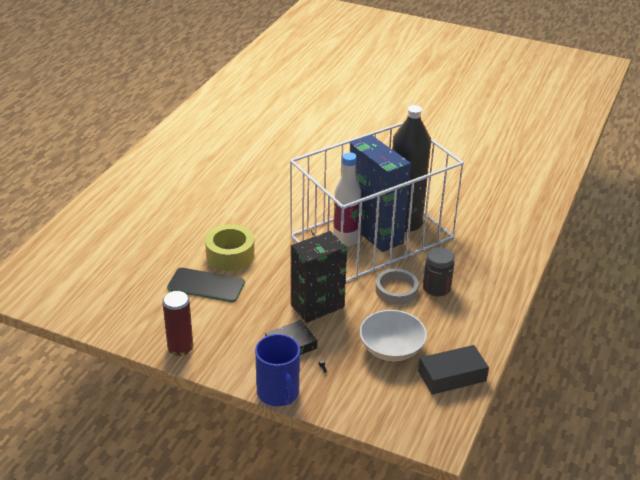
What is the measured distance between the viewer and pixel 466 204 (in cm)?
238.3

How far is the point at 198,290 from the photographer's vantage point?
2.095 meters

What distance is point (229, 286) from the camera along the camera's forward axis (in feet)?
6.914

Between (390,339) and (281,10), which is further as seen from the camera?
(281,10)

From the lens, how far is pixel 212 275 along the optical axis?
2136 mm

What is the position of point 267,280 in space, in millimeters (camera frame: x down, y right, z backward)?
(90, -117, -2139)

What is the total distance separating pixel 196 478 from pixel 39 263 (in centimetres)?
70.1

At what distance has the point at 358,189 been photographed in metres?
2.164

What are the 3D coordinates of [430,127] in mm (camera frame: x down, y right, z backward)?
(-313, 308, -2670)

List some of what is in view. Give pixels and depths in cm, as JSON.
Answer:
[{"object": "bowl", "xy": [393, 335], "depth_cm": 199.9}]

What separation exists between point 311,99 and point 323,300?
931 mm

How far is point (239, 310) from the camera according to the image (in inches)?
81.05

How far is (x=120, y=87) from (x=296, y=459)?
2.115 meters

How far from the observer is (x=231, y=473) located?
8.097 ft

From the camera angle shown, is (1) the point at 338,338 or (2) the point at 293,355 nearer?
(2) the point at 293,355

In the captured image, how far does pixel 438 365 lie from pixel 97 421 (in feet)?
3.695

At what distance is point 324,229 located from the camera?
229.1 cm

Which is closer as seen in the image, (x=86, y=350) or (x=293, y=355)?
(x=293, y=355)
